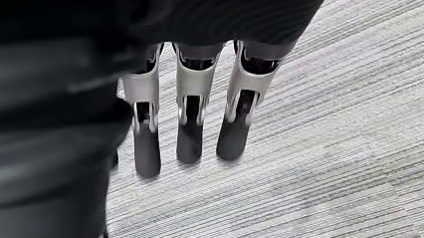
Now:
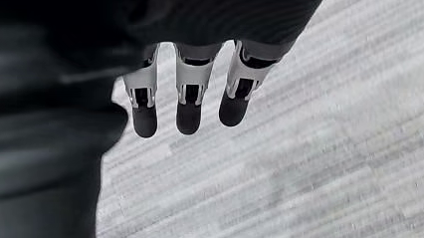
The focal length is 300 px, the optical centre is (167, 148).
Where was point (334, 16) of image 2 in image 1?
[370, 28]
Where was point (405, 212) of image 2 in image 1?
[423, 234]
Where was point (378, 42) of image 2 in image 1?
[414, 58]
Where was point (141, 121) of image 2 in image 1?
moved
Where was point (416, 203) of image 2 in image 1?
out of view
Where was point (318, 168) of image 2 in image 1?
[337, 180]
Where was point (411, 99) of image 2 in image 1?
out of view
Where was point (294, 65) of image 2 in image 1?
[322, 74]
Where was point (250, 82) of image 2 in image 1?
moved
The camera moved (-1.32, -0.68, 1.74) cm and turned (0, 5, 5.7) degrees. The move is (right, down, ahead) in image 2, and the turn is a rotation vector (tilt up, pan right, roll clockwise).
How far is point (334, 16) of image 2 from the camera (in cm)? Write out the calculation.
Same point in image 1: (370, 28)
Lens distortion: small
Corrected for the turn = (370, 28) rotated by (0, -5, -5.7) degrees = (322, 17)
Parallax in x = 322 - 334 = -12 px
Pixels from centre = 322 - 167 = 155 px
Depth = (focal length * move right - pixels from centre * move ahead) / parallax = (300 * (-1.32) - 155 * 1.74) / (-12) = (-396 - 269.7) / (-12) = -665.7 / (-12) = 55.5 cm
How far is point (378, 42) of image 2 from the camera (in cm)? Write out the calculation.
Same point in image 1: (414, 58)
Lens distortion: small
Corrected for the turn = (414, 58) rotated by (0, -5, -5.7) degrees = (364, 42)
Parallax in x = 364 - 378 = -14 px
Pixels from centre = 364 - 167 = 197 px
Depth = (focal length * move right - pixels from centre * move ahead) / parallax = (300 * (-1.32) - 197 * 1.74) / (-14) = (-396 - 342.78) / (-14) = -738.78 / (-14) = 52.8 cm
